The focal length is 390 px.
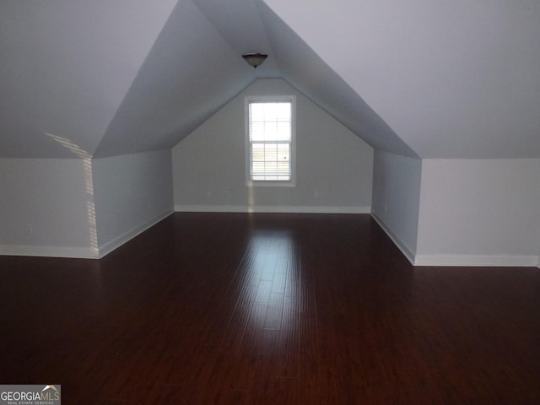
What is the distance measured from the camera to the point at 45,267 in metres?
4.27

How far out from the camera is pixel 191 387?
7.50ft

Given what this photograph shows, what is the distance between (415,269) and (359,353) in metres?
1.86

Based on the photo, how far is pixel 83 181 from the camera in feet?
14.5

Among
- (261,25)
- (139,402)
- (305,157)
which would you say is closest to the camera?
(139,402)

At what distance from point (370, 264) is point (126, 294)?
2589 mm

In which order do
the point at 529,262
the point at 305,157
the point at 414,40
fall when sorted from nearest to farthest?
1. the point at 414,40
2. the point at 529,262
3. the point at 305,157

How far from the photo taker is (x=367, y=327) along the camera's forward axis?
117 inches

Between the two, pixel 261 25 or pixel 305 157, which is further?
pixel 305 157

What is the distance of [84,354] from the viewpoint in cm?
261

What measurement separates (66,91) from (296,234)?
348 cm

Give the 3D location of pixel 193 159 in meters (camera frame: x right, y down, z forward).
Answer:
(-1.40, -0.80, 7.14)

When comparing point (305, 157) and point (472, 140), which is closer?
point (472, 140)

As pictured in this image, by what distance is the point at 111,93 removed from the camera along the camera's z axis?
130 inches

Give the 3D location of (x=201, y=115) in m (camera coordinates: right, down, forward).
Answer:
(-1.09, -1.39, 6.20)

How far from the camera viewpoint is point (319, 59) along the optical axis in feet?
9.95

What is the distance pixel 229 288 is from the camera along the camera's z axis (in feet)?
12.2

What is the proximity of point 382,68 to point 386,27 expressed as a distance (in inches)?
14.1

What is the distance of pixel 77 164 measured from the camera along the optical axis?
4.39 meters

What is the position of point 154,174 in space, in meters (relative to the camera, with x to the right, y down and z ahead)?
(-1.87, -0.46, 6.32)

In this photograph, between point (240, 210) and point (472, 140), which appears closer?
point (472, 140)

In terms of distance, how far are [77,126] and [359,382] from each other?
3.27 meters

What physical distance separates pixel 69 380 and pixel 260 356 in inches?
45.9
